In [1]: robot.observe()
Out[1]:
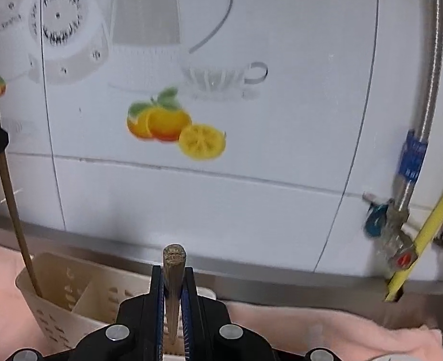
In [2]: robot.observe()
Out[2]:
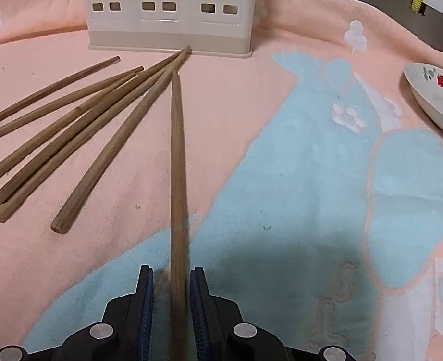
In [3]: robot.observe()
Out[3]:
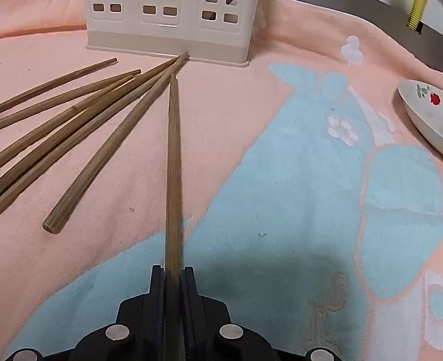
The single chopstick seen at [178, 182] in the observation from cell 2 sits 0.166m from the camera.
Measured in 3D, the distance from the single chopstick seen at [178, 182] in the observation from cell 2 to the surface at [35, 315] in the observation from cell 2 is 0.103m.
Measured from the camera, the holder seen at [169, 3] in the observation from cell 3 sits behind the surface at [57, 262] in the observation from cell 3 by 0.140m.
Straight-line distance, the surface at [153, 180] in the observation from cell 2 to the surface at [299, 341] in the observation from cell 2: 0.115m.
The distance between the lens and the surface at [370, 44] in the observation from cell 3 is 0.349m.
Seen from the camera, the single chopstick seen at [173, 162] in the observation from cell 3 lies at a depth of 0.179m.
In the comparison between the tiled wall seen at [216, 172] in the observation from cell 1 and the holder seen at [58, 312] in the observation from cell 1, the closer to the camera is the holder.
